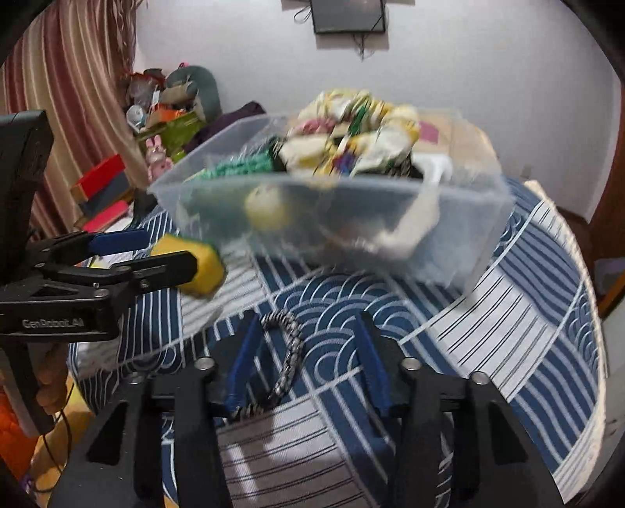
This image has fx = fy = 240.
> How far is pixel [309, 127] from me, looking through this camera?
The camera sees pixel [309, 127] at a depth of 5.1 inches.
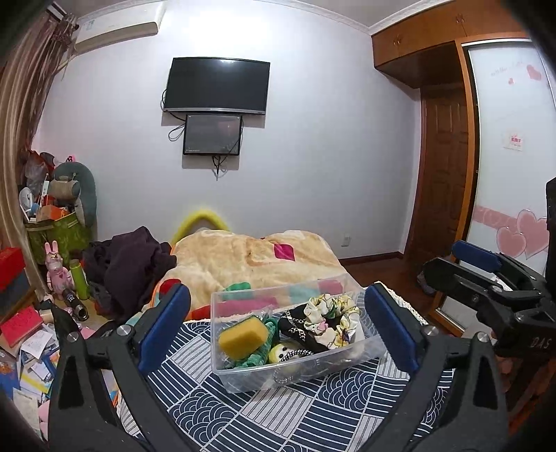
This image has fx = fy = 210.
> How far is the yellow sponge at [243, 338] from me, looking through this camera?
The camera sees the yellow sponge at [243, 338] at a depth of 8.9 inches.
